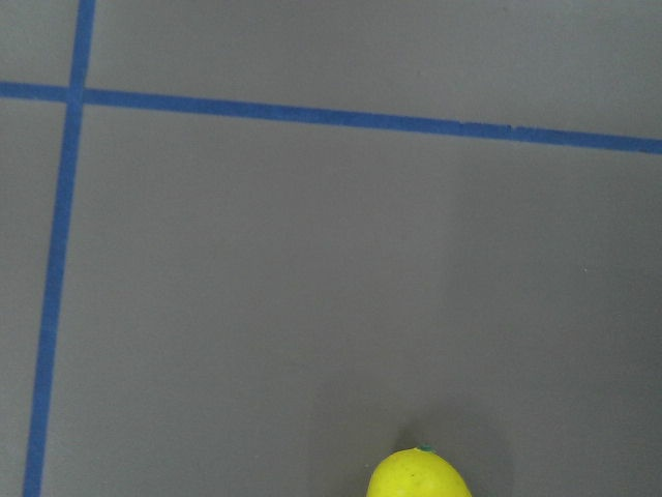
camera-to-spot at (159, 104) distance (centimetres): 29.2
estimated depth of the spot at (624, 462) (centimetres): 30.2
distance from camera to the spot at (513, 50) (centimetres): 30.7
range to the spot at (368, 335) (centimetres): 29.5
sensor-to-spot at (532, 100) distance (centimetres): 30.6
